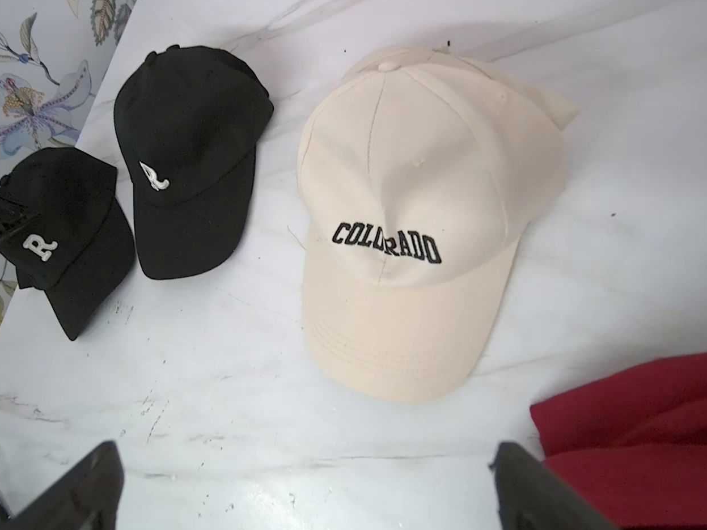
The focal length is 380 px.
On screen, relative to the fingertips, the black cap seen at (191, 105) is higher.
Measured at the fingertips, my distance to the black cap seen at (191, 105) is 33.9 centimetres.
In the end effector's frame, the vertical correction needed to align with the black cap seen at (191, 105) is 4.2 centimetres up.
